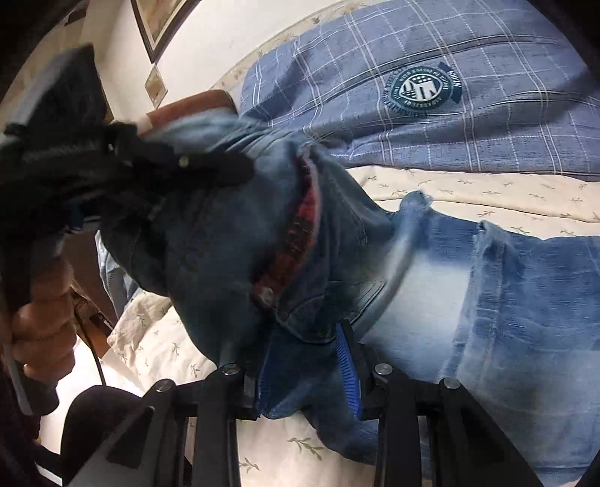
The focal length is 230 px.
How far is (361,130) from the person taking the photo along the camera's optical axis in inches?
14.61

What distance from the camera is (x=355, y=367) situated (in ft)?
0.255

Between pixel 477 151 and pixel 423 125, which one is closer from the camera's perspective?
pixel 477 151

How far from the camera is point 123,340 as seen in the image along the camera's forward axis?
0.890 ft

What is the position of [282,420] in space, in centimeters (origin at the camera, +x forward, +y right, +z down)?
(13.1, -1.5, 10.7)

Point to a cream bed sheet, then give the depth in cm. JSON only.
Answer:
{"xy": [488, 191], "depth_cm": 22.3}

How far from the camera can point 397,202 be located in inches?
11.74

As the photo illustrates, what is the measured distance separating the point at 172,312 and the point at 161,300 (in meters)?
0.034

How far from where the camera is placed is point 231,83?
2.670ft

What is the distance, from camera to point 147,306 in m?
0.304

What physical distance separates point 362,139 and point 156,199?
0.402 metres

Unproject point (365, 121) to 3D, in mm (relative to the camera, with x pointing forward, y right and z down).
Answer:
(351, 111, -260)

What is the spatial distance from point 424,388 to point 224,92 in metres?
1.243

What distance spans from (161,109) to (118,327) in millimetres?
859

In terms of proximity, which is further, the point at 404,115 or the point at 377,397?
the point at 404,115

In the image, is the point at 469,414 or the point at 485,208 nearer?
the point at 469,414

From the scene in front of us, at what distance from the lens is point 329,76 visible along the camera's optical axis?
384mm

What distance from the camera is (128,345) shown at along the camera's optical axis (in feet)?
0.897
